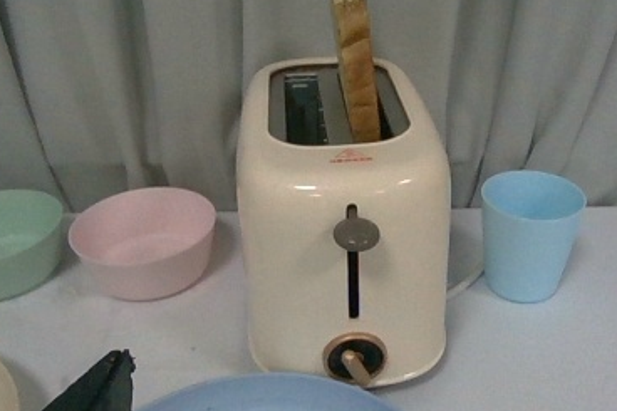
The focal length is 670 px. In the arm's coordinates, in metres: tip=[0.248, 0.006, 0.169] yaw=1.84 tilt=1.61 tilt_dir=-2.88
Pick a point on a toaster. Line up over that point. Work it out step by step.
Toaster: pixel (344, 220)
Spot straight below the gripper: below the image
Error right in the image: about 0.000 m
Error up in the image: about 0.237 m
Image right, in the arm's axes = (cos(yaw), sin(yaw)) = (cos(1.84), sin(1.84)) = (-0.266, 0.964)
Image up, in the arm's axes = (-sin(yaw), cos(yaw)) = (-0.964, -0.266)
Move = error right * image right + error up * image up = 0.000 * (-0.266, 0.964) + 0.237 * (-0.964, -0.266) = (-0.228, -0.063) m
New position = tip + move = (0.248, 0.006) + (-0.228, -0.063) = (0.020, -0.057) m
Length of the move = sqrt((-0.228)^2 + (-0.063)^2) = 0.237 m
Already lined up (within 0.02 m)? 0.237 >= 0.02, so no
